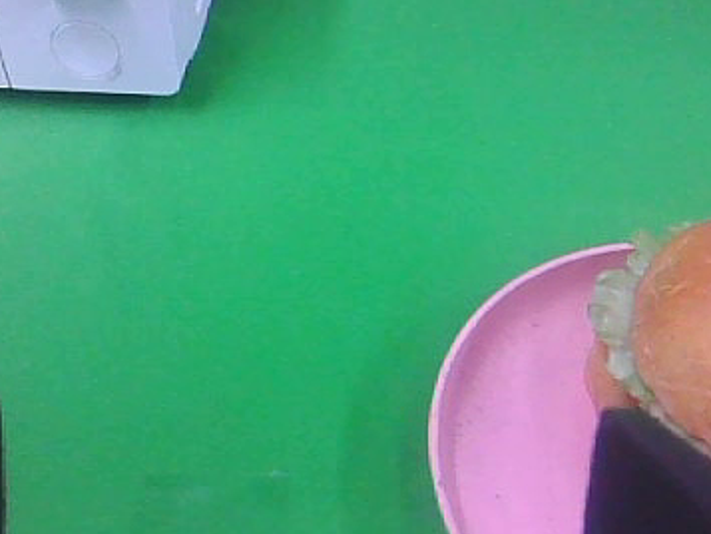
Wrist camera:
Is the gripper going to be short of the shallow pink round plate at 514,465 even after moving 20 in in the direction it points? Return JSON.
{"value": false}
L/R offset to the shallow pink round plate at 514,465 from the tips (inches)? Return JSON. Positive means right.
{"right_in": 3.3}
